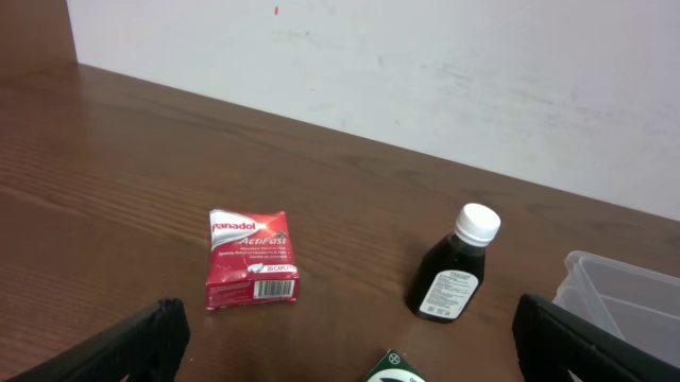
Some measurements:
Query: How wide should I open the fingers to get around the white cap?
Result: 3.0 cm.
Query: Depth reading at the white cap?
Result: 25.5 cm.
Query: Could you tell me whether the bottle would fit into a gap 2 cm wide? Answer yes or no.
Result: No.
Query: Set the gripper width for the red box: how wide is it?
Result: 6.4 cm.
Query: How far off is the red box from whoever took this picture?
Result: 26.5 cm.
Query: How far is the bottle from where the picture was taken?
Result: 27.7 cm.
